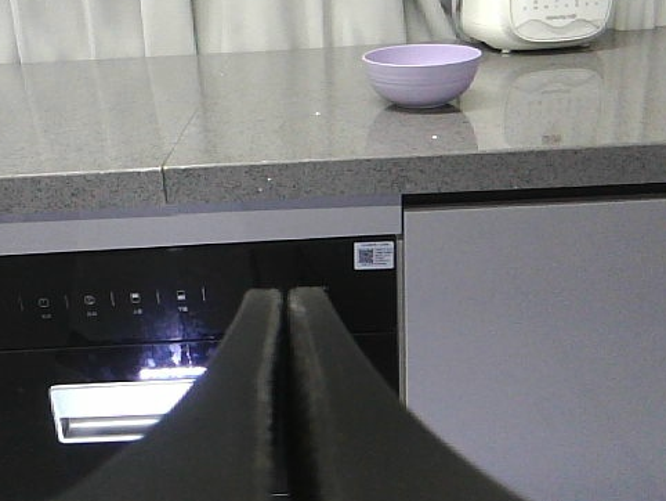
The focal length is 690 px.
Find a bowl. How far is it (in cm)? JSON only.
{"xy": [415, 75], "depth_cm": 74.6}
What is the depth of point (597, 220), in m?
0.676
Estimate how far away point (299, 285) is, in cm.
71.3
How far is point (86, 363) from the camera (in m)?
0.748
